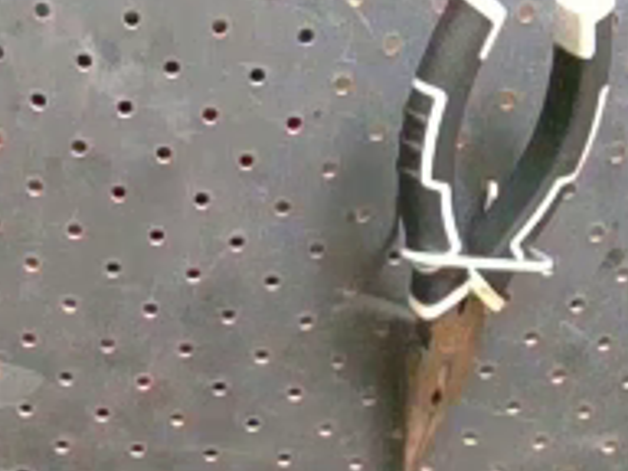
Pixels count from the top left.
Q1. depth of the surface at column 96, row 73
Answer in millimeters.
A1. Approx. 320 mm.

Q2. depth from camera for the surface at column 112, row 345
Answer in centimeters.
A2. Approx. 34.8 cm.

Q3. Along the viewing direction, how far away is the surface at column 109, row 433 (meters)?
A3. Approx. 0.358 m.

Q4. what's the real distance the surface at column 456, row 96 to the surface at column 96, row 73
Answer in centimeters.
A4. Approx. 10.5 cm.

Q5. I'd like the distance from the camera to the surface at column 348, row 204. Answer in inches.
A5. Approx. 13.6 in.

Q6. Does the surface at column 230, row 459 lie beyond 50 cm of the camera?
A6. No.

